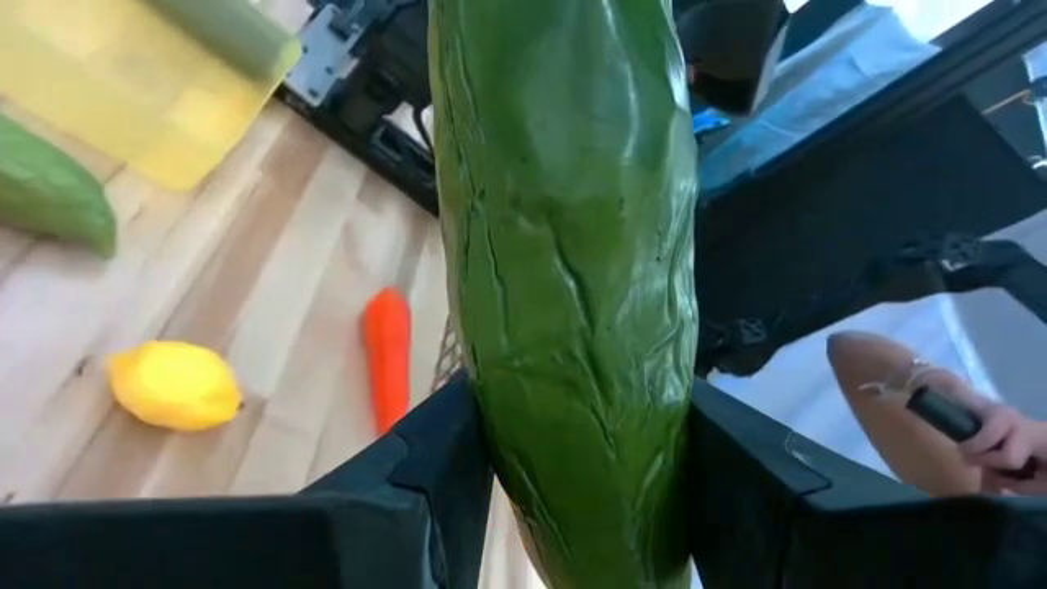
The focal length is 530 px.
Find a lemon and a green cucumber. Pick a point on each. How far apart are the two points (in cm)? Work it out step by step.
Lemon: pixel (172, 378), depth ≈ 29.3 cm
Green cucumber: pixel (568, 152), depth ≈ 7.0 cm
Offset across the image ≈ 21.4 cm
Depth offset = 29.3 - 7.0 = 22.3 cm
Distance = sqrt(offset across the image^2 + depth offset^2) = sqrt(21.4^2 + 22.3^2) = 30.9 cm
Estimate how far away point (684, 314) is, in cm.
7.9
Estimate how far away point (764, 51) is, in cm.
17.2
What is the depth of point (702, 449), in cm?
8.0
